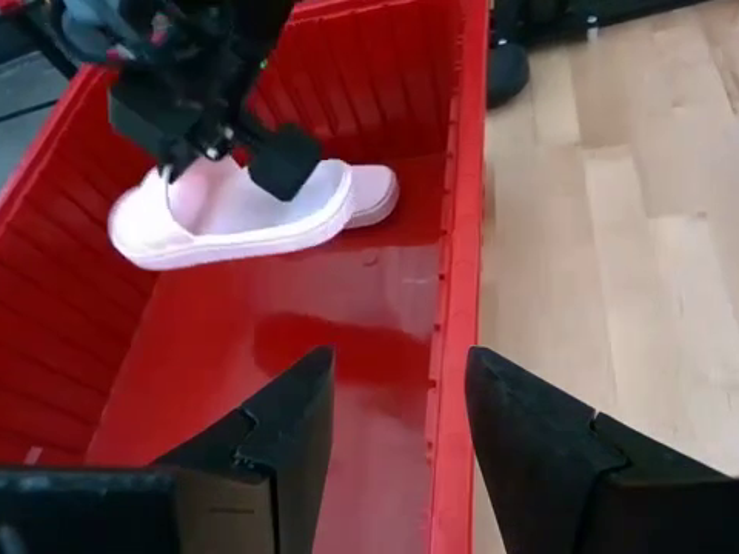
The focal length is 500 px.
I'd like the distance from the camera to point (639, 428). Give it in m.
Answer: Around 0.388 meters
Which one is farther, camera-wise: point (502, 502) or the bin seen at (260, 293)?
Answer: The bin seen at (260, 293)
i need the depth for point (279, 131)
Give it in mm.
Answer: Around 363 millimeters
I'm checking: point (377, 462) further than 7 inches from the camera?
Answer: Yes
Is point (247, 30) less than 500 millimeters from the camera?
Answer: Yes
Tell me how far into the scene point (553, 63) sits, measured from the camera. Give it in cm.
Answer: Around 63.7 centimeters
